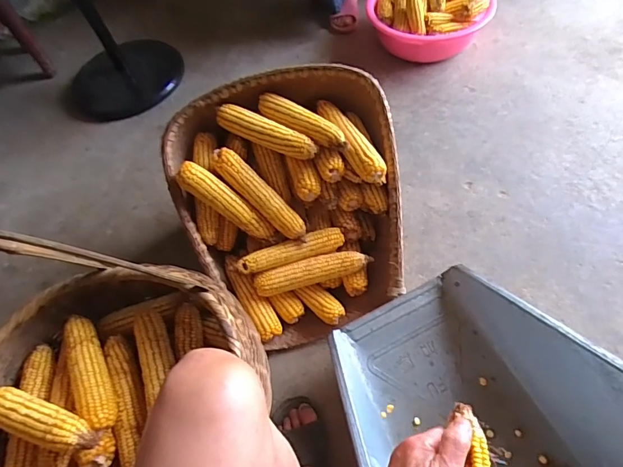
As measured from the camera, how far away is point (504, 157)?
1.04 m

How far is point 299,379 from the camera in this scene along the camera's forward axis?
80.7 cm

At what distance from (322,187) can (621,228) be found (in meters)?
0.66

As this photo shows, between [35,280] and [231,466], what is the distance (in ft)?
2.85

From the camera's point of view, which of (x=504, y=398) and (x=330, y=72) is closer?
(x=504, y=398)

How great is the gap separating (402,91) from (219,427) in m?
1.09

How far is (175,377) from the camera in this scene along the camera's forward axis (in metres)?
0.37

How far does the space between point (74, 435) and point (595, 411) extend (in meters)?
0.74

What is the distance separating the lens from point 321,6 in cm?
153.4

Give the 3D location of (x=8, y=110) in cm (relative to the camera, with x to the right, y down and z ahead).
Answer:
(-86.8, -35.3, 119.8)

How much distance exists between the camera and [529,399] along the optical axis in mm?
710

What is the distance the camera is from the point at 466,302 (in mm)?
771

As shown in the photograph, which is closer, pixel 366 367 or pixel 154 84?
pixel 366 367

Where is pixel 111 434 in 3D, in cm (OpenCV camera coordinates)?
(-29.3, 29.4, 61.3)

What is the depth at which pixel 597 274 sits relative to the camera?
2.848ft

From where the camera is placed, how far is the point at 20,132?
119.8 cm

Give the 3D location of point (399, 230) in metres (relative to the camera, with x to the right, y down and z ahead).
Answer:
(0.168, -0.006, 0.797)

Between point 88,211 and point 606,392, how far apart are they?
1.12m

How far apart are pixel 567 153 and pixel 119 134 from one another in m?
1.19

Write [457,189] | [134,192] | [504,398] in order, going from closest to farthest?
1. [504,398]
2. [457,189]
3. [134,192]

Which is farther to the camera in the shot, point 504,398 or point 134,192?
point 134,192

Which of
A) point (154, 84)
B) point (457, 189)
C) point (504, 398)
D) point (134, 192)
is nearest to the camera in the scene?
point (504, 398)

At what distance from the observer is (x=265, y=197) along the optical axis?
0.79 metres
